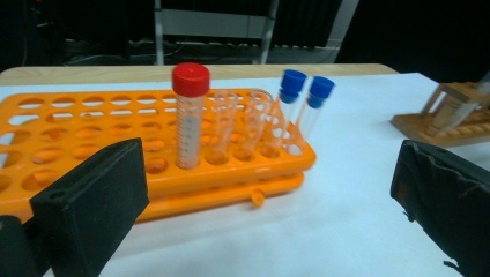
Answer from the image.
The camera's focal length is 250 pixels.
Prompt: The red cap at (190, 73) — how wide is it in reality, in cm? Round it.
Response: ~2 cm

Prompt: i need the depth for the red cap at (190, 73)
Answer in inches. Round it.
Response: ~5 in

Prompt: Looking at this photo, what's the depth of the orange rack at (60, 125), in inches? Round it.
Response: ~8 in

